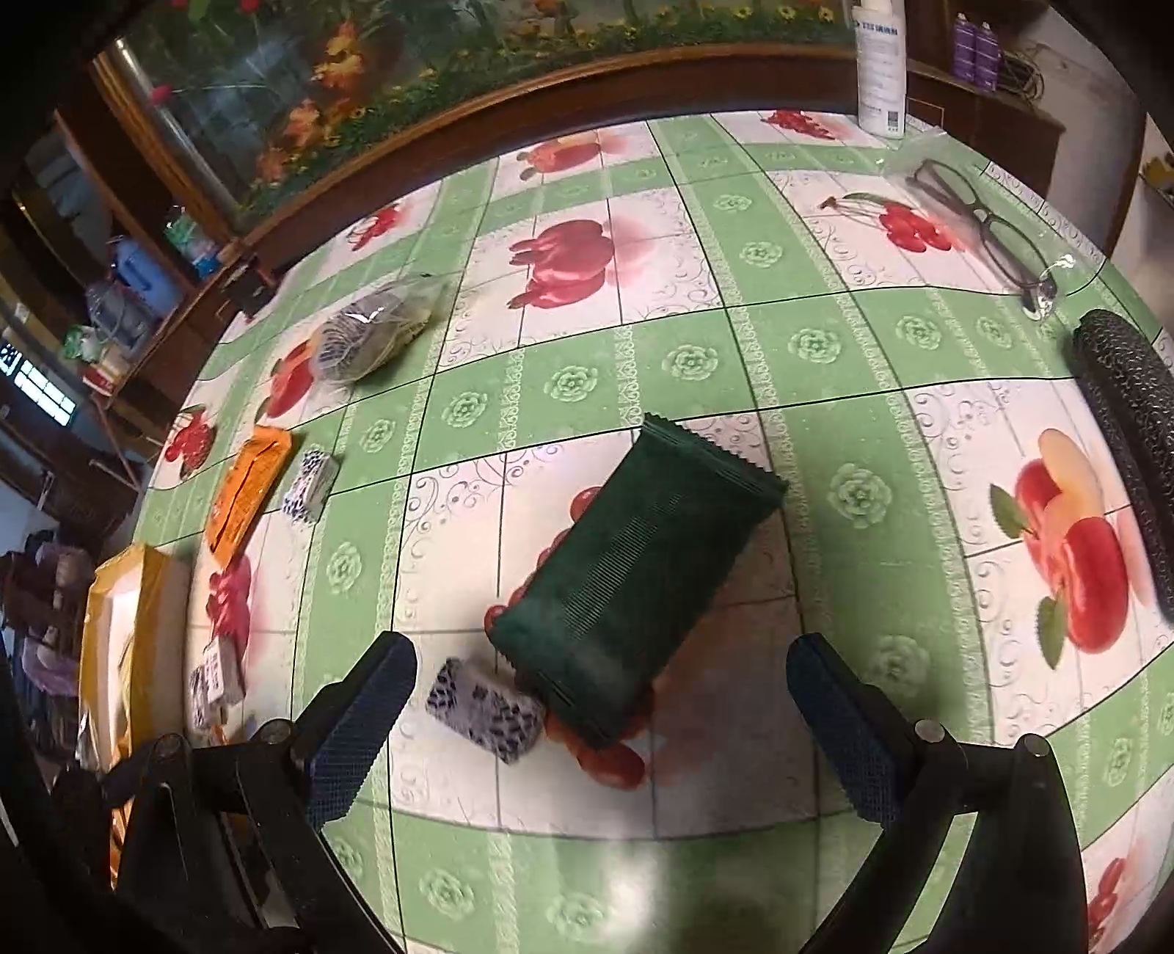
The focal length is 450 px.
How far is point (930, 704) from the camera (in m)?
0.096
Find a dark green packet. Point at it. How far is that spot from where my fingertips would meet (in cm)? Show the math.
Where the fingertips would meet: pixel (602, 630), depth ~ 12.9 cm
Dark green packet: pixel (601, 617), depth ~ 12.6 cm
Forward = object depth - fingertip depth = 12.6 - 12.9 = -0.3 cm
Right of the fingertips ~ 0.0 cm
Down from the fingertips ~ -0.5 cm
Total distance = sqrt(forward**2 + right**2 + down**2) = sqrt((-0.3)**2 + 0.0**2 + (-0.5)**2) = 0.6 cm
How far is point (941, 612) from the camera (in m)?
0.106
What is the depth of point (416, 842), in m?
0.114
